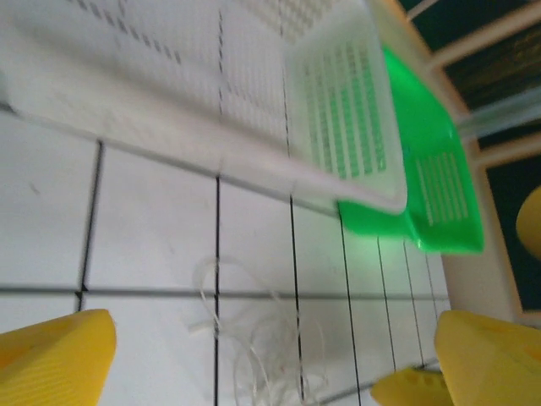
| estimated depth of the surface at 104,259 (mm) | 208 |
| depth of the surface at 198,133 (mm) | 150 |
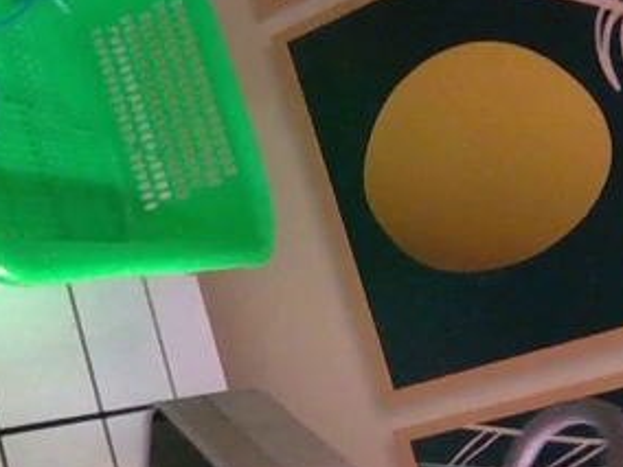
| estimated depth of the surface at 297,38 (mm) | 769 |
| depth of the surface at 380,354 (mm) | 718 |
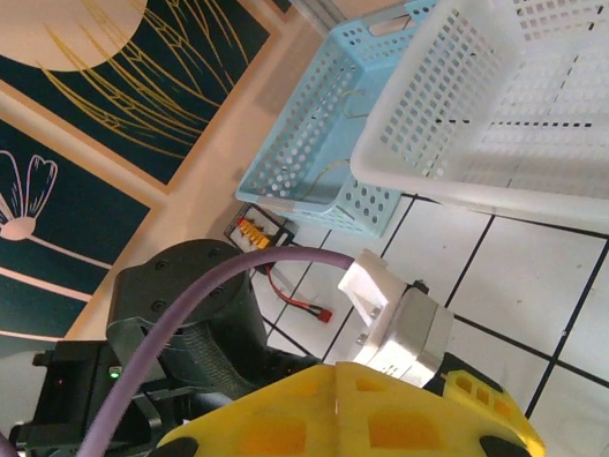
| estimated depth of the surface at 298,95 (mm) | 634 |
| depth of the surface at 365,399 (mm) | 74 |
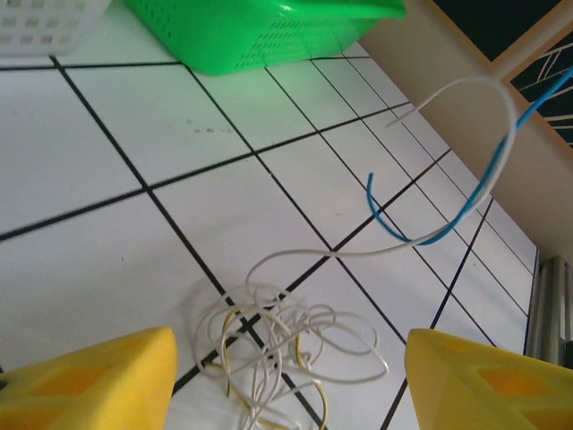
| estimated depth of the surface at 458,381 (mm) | 68 |
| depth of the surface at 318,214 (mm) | 289 |
